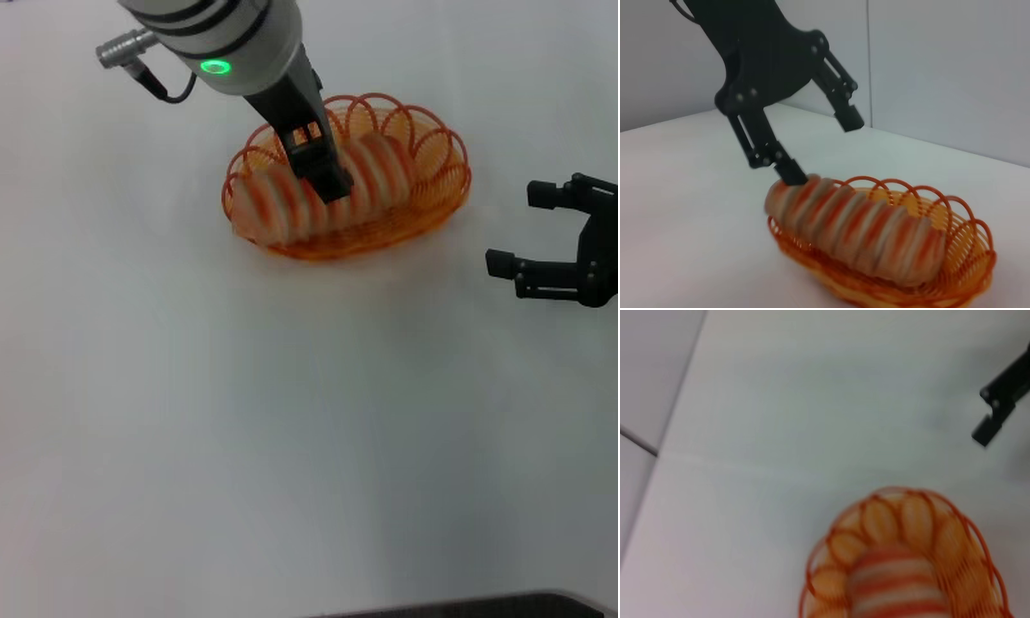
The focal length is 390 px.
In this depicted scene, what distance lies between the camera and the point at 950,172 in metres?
0.490

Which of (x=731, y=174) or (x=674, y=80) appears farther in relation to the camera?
(x=674, y=80)

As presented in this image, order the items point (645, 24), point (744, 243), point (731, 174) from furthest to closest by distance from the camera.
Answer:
1. point (645, 24)
2. point (731, 174)
3. point (744, 243)

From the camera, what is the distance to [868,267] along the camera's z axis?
0.273 meters

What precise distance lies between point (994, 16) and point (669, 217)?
44.3 centimetres

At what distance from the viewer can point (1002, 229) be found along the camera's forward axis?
36.6 centimetres

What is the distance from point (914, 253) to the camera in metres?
0.270

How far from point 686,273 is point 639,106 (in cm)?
63.2

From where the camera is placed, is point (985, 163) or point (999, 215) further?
point (985, 163)

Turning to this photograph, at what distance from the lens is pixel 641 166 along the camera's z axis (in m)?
0.615

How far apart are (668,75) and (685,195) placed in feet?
1.588

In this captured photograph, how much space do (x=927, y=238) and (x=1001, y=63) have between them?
29.1 cm

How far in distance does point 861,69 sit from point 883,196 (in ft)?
1.198

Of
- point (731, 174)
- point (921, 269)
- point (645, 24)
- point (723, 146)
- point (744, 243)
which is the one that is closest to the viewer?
point (921, 269)

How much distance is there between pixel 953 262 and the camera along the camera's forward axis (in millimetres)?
304

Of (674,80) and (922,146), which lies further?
(674,80)

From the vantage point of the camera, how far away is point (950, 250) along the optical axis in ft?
1.020

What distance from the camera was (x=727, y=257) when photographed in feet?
1.193

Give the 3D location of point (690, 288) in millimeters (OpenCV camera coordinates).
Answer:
(-116, 112, 328)

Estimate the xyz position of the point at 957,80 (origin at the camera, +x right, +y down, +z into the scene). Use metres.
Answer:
(0.173, -0.100, 0.526)

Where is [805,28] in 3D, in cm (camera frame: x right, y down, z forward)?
(-4.7, -25.2, 77.7)

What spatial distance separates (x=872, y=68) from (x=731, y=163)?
0.278 metres

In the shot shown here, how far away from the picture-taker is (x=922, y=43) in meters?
0.555
